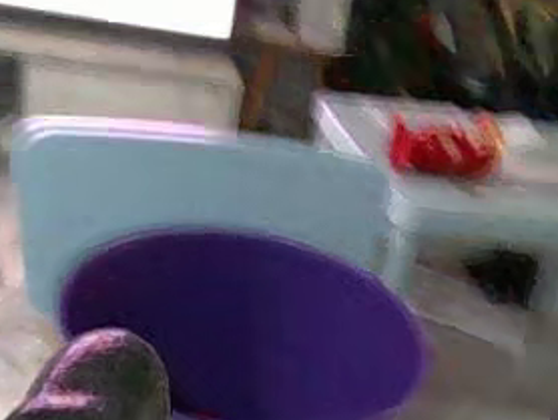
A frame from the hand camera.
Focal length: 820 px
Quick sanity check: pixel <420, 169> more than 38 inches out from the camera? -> yes
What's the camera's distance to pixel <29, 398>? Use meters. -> 0.081 meters
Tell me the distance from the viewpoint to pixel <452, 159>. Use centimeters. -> 130.9 centimeters
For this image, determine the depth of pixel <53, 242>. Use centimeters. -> 82.1 centimeters
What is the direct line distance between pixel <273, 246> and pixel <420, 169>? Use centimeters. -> 58.5 centimeters
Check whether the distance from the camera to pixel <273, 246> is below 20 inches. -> no
